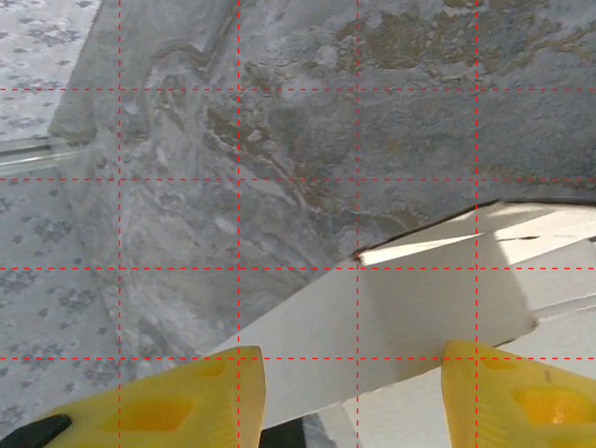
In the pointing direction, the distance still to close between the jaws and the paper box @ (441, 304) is 0.4 inches.
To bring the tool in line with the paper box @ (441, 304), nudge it right.
